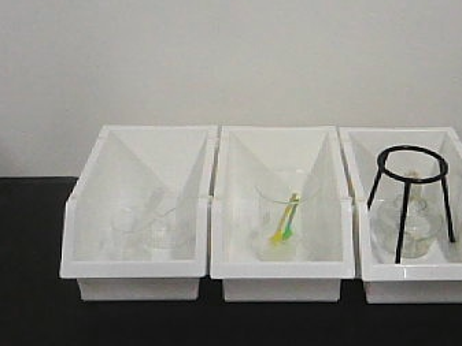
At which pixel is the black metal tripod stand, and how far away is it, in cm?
(381, 162), 90.0 cm
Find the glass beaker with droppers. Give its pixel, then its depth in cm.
(281, 200), 92.1 cm
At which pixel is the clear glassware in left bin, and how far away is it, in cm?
(137, 230), 85.8 cm
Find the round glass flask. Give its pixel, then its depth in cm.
(418, 240), 83.9 cm
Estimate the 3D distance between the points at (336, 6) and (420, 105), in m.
0.190
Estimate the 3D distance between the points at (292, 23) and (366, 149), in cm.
19.6
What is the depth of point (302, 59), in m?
0.930
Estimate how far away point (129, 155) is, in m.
0.910
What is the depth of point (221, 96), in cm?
95.2
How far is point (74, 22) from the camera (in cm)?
90.1
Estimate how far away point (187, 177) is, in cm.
92.3
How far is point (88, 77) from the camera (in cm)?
93.5
